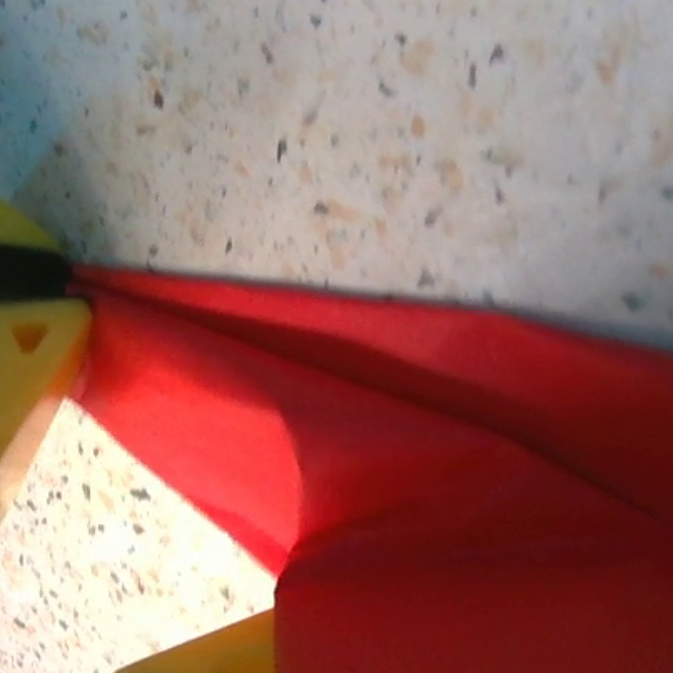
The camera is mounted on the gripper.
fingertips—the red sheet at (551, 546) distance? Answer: roughly 3 cm
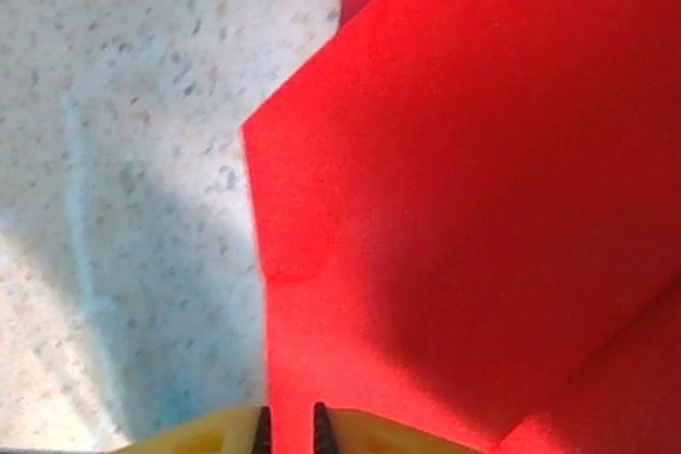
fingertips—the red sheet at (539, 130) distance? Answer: roughly 5 cm
